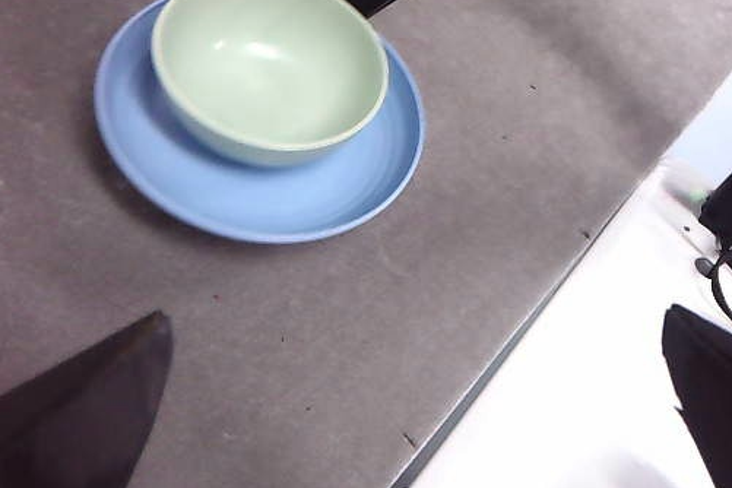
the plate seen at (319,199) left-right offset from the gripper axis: left: 6.9 cm
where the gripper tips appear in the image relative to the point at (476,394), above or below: above
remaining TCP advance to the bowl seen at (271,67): 36.5 cm
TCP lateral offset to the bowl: left: 10.8 cm
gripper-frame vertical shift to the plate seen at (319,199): down: 10.6 cm
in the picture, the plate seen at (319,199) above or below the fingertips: above
